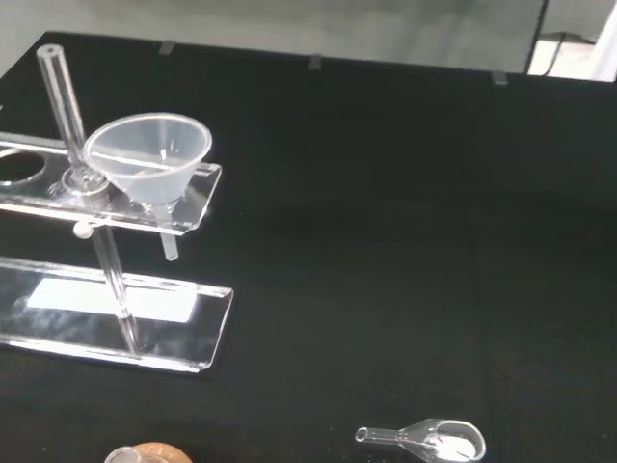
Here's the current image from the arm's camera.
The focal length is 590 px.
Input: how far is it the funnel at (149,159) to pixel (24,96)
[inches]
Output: They're about 20.0 in apart.
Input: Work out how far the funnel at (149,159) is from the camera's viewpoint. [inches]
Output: Close to 17.9 in.
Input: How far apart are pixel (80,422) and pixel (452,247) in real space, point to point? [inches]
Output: 16.6 in
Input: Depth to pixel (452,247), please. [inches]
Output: About 26.5 in.
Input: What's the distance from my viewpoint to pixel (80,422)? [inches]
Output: About 19.9 in from the camera.
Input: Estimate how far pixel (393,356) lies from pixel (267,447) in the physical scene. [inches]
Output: Straight line: 5.8 in.
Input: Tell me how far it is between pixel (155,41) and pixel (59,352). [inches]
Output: Roughly 24.0 in in a straight line.
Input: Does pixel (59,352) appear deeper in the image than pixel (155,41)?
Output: Nope
